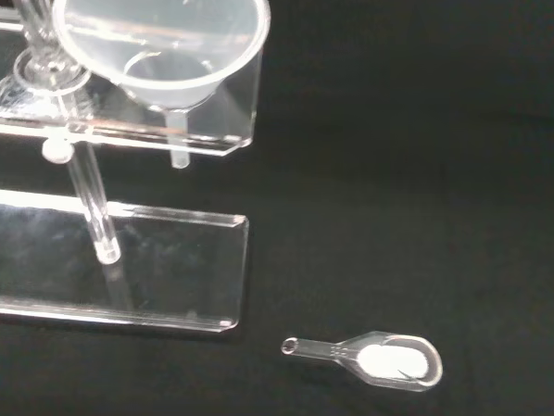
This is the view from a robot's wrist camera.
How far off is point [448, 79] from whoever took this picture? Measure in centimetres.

57.6 centimetres.

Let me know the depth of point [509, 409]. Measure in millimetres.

384 millimetres.

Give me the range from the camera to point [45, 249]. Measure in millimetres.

419 millimetres.

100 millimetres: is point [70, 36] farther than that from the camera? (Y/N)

Y.

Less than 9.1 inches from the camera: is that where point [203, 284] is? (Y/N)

N.

